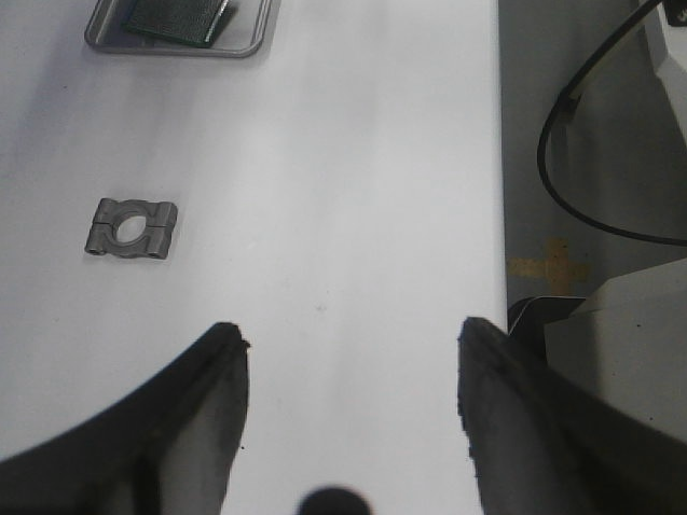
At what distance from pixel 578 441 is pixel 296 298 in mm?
268

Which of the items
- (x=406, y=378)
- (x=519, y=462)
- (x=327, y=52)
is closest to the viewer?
(x=519, y=462)

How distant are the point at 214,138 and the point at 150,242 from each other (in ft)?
0.31

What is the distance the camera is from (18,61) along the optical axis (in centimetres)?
42.9

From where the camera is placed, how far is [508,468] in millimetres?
94

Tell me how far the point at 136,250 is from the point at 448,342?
204mm

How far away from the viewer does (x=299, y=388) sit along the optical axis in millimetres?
311

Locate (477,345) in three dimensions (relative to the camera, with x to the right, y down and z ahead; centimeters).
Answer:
(2.7, 1.8, 10.8)

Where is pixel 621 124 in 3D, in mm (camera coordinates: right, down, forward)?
(667, -320, 1264)

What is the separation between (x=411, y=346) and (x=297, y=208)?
0.12m

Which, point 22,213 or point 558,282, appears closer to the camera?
point 22,213

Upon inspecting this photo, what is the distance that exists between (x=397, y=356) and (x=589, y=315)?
550 mm

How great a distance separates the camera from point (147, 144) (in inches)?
15.24

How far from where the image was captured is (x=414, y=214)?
0.35 metres

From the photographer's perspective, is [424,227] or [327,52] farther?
[327,52]

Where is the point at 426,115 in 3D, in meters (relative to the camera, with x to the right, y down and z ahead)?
(0.060, -0.102, 0.377)

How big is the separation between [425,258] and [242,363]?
232mm

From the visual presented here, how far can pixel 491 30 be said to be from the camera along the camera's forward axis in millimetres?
403

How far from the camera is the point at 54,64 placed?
0.42 m

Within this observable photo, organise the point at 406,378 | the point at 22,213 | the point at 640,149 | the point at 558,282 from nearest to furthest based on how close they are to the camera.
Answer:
the point at 406,378 < the point at 22,213 < the point at 558,282 < the point at 640,149

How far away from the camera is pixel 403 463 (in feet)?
0.96

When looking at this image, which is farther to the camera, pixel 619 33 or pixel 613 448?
pixel 619 33

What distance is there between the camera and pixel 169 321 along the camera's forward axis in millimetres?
333
